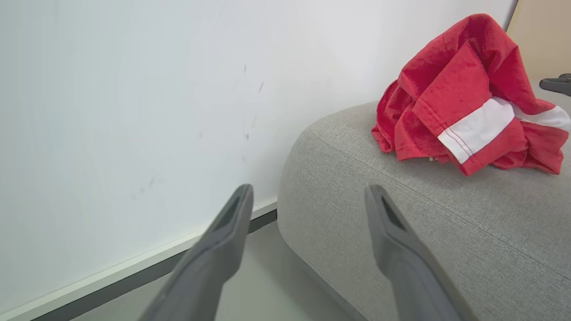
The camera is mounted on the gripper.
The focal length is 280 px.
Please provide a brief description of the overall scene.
A crumpled red cloth item with a white band rests on a rounded grey upholstered piece of furniture. A pale wall with several faint marks stands behind and to the left. Two grey gripper fingers extend into the view from below.
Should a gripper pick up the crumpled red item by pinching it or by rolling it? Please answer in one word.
Pinching
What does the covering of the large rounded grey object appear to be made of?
Grey woven fabric
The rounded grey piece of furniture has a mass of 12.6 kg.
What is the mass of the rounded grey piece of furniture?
The rounded grey piece of furniture has a mass of 12.6 kg.
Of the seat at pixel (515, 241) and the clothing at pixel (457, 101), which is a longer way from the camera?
clothing
